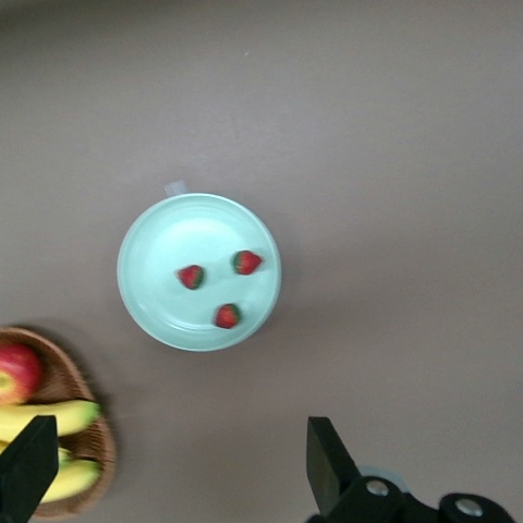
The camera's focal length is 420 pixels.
Counting only the direction the gripper points, the red strawberry at pixel x=191, y=277 is ahead of the jaw tips by 35.5 cm.
The approach depth from the fingertips to the pale mint-green plate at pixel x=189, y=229 is about 37.5 cm.
Pointing the TCP at the pale mint-green plate means moving it in the image up.
